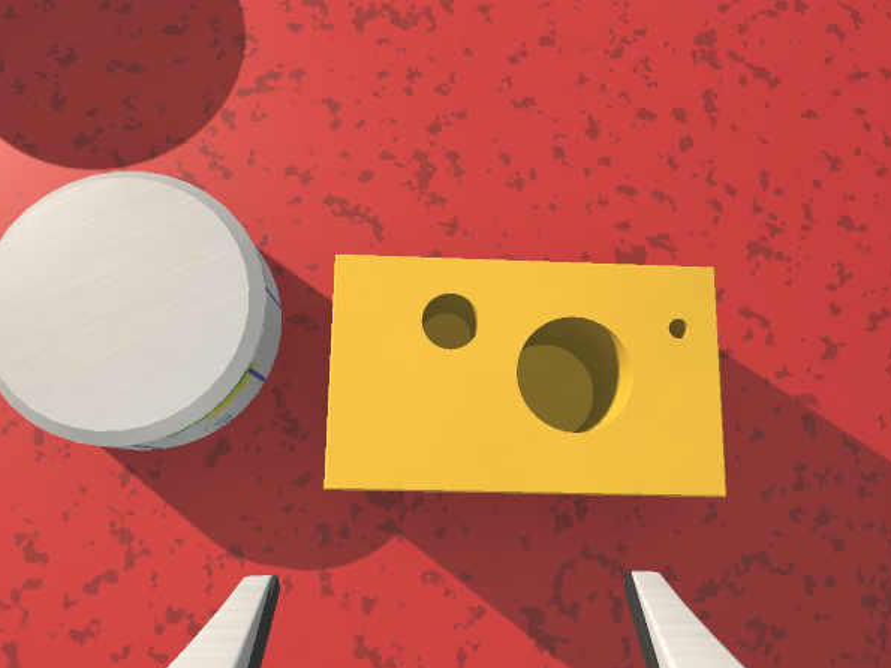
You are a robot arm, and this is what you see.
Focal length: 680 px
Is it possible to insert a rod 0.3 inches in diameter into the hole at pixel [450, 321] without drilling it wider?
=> yes
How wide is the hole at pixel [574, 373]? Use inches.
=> 1.3
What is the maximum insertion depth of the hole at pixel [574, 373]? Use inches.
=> 1.6
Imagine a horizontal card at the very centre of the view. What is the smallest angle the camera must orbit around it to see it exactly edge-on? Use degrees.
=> 78
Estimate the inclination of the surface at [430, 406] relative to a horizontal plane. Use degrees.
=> 0
